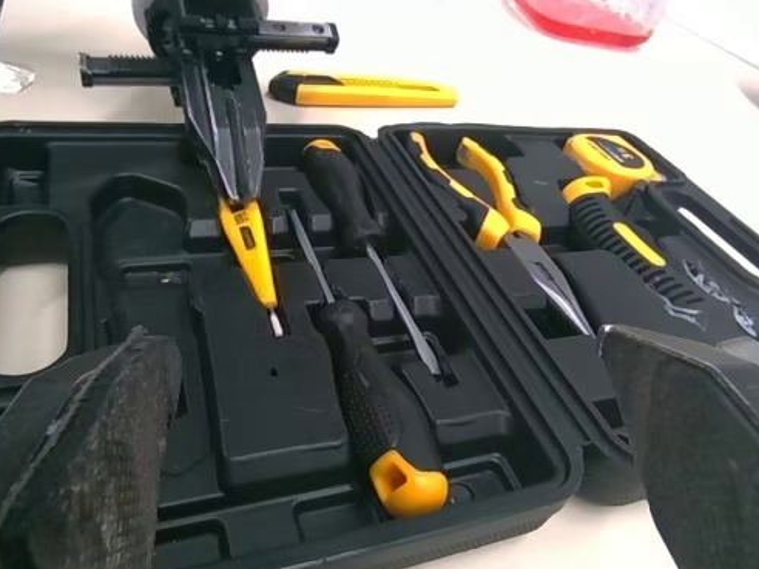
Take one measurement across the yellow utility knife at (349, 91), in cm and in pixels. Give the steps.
Real size ≈ 13.8 cm
Edge pixels: (269, 86), (455, 98)
Size in pixels = sqrt((455 - 269)^2 + (98 - 86)^2) = 186 px
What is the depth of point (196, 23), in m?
0.261
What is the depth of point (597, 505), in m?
0.212
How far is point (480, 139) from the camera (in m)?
0.359
